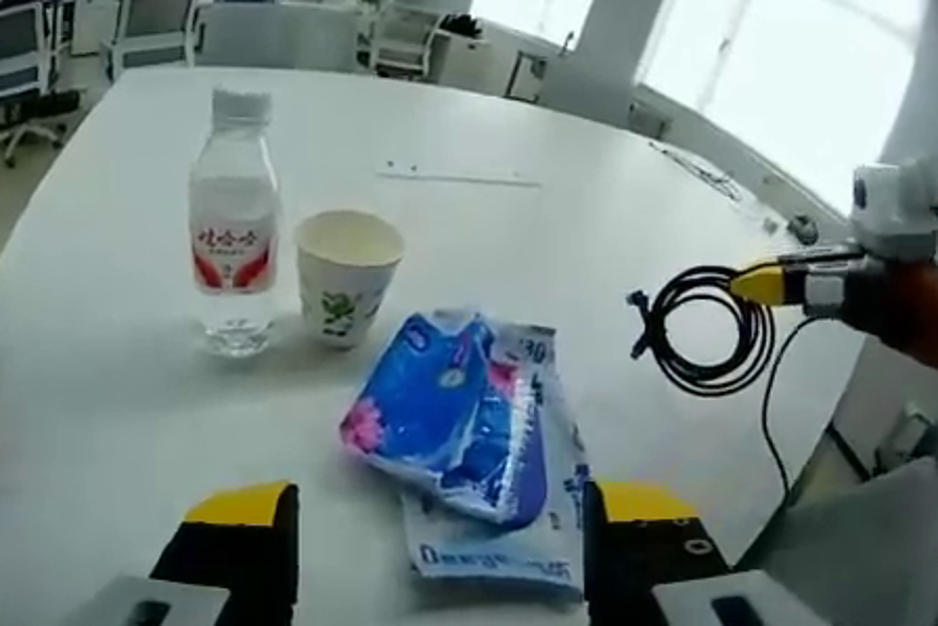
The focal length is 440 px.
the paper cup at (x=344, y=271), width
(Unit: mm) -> 61 mm, roughly.
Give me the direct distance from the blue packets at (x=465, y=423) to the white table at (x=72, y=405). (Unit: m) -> Somewhere around 0.252 m.
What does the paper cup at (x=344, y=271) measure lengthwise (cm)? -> Maybe 9.6 cm.
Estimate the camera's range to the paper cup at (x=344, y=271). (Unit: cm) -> Around 26.2 cm.
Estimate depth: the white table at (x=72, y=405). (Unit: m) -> Roughly 0.199 m from the viewpoint.
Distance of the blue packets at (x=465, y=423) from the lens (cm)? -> It's about 24.6 cm away.
